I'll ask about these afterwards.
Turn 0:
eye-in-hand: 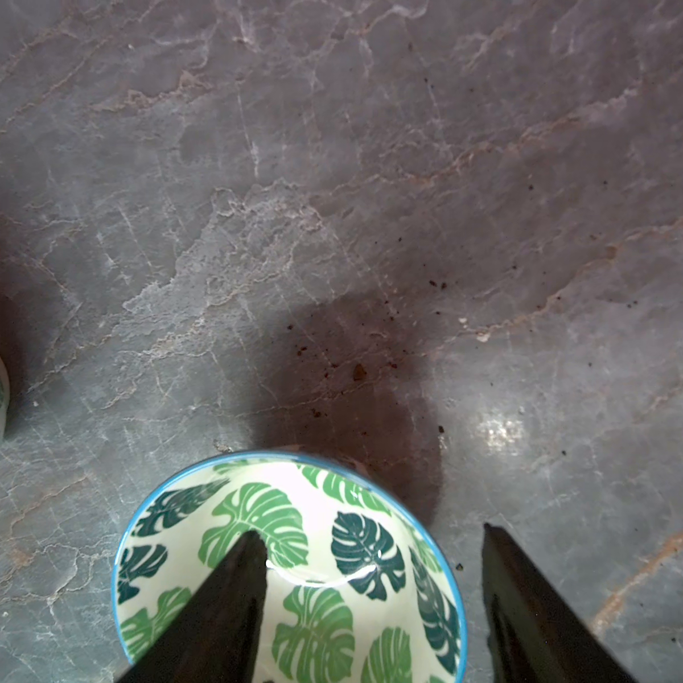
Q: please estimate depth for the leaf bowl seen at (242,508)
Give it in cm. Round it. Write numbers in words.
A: seventeen centimetres
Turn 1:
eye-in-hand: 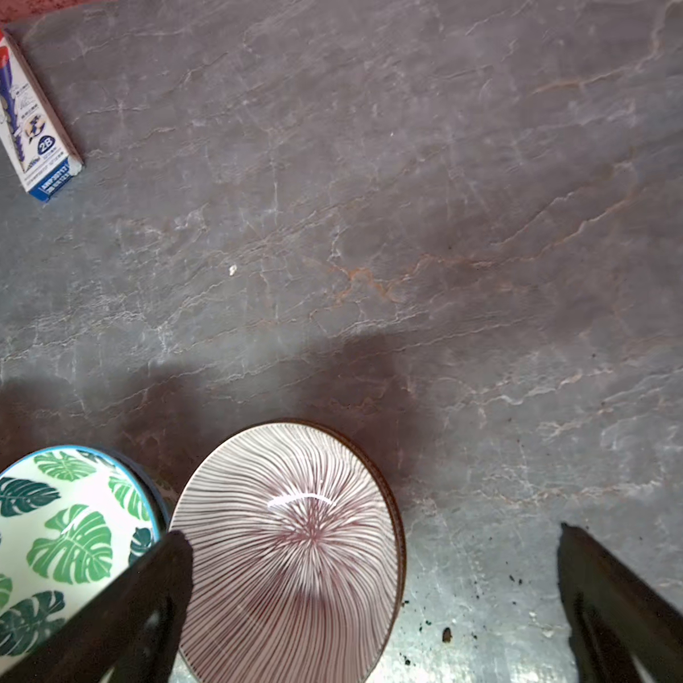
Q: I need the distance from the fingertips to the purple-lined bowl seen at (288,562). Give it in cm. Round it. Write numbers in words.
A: twelve centimetres
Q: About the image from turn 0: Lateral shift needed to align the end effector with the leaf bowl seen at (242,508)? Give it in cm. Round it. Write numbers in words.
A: left by six centimetres
